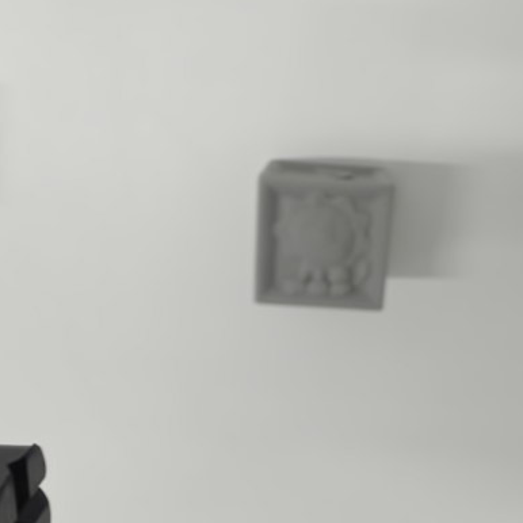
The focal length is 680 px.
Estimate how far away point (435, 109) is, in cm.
31.1
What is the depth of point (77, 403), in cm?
35.2
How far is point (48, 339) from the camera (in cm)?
34.3
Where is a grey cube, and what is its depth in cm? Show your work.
Position in the image: (324, 210)
Edge pixels: (259, 229), (389, 237)
Apparent size = √((389 - 259)² + (237 - 229)²) = 130 px
Real size ≈ 5.2 cm
Distance from the camera = focal length · real size / apparent size = 680 · 5.2 / 130 = 27.2 cm
